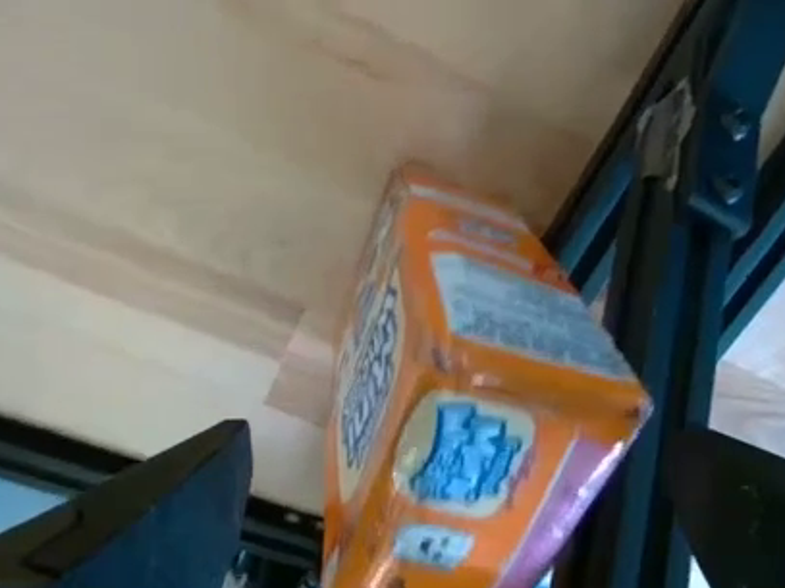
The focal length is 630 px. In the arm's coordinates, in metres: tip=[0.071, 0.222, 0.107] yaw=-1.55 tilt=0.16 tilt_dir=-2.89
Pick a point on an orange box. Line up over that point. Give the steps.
Orange box: at (465, 386)
Where the gripper would land: (466, 449)
Offset right in the picture ≈ -0.002 m
Offset up in the picture ≈ 0.015 m
Picture right, in the arm's axes = (cos(yaw), sin(yaw)) = (cos(-1.55), sin(-1.55)) = (0.021, -1.000)
Picture up, in the arm's axes = (-sin(yaw), cos(yaw)) = (1.000, 0.021)
Move = offset right × picture right + offset up × picture up = -0.002 × (0.021, -1.000) + 0.015 × (1.000, 0.021) = (0.015, 0.002) m
Target = tip + move = (0.071, 0.222) + (0.015, 0.002) = (0.086, 0.224) m
Distance to move = √(0.015² + 0.002²) = 0.015 m
Lined up before the move (within 0.02 m)? 0.015 < 0.02, so yes
